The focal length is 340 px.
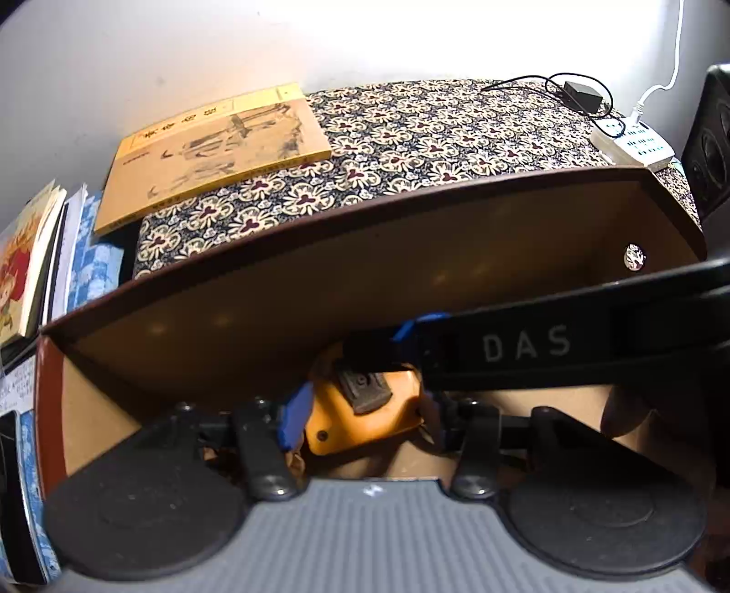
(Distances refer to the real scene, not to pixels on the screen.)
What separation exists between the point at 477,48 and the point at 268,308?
1.636ft

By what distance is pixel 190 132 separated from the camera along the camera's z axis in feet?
1.002

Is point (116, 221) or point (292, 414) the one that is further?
point (116, 221)

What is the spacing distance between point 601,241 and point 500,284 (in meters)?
0.088

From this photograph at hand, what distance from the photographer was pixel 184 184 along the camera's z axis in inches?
10.38

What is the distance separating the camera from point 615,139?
1.035 feet

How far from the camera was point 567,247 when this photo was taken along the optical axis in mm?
196

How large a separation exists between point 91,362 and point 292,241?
99mm

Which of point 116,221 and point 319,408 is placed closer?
point 319,408

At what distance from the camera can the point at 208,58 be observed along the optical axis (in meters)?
0.288

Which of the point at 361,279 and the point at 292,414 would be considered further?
the point at 361,279

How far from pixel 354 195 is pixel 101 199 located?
12.11 inches

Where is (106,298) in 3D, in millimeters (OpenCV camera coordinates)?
(-91, -2, 88)

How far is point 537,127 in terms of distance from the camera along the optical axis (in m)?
0.360

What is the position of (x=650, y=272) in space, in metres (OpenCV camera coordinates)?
(0.183, -0.021, 0.169)

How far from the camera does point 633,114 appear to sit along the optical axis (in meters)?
0.337

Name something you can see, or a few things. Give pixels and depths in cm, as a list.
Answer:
- open wooden drawer (365, 283): 14.4 cm
- black adapter (582, 95): 38.1 cm
- orange tape measure (360, 424): 15.7 cm
- white power strip (639, 146): 31.5 cm
- yellow book (214, 146): 29.2 cm

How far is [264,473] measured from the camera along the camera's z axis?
62 millimetres
